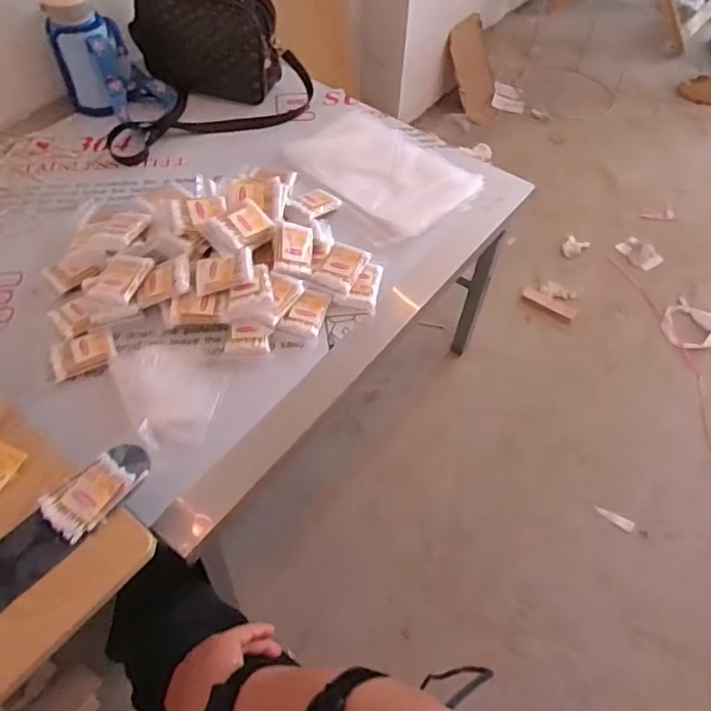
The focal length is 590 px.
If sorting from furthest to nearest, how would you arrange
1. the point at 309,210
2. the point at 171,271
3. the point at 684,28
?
1. the point at 684,28
2. the point at 309,210
3. the point at 171,271

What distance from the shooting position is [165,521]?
2.064 ft

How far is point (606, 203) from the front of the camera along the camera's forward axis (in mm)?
1711

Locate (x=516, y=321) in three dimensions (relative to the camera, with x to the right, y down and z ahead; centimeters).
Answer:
(38.3, -8.1, 138.8)

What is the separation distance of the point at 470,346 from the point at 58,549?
97.1 centimetres

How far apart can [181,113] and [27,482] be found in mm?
706

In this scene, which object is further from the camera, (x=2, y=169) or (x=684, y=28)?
(x=684, y=28)

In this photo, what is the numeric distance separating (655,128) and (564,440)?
1249 mm

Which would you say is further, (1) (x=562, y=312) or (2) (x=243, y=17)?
(1) (x=562, y=312)

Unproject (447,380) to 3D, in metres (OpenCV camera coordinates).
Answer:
(0.205, 0.054, 1.300)

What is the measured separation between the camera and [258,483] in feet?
2.19

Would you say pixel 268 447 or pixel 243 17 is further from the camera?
pixel 243 17

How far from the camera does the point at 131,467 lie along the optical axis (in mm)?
598

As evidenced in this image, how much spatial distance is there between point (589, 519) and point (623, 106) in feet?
4.64

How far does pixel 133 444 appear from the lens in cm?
60.7

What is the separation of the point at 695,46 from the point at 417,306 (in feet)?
7.42

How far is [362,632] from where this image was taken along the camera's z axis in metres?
0.96

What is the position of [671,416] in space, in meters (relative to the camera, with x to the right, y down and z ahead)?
(0.681, 0.130, 1.259)

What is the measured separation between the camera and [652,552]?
3.642ft

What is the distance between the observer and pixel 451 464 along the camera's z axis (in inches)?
47.30

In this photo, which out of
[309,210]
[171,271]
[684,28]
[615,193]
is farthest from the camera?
[684,28]

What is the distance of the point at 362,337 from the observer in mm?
777

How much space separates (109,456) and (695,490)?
110.7cm
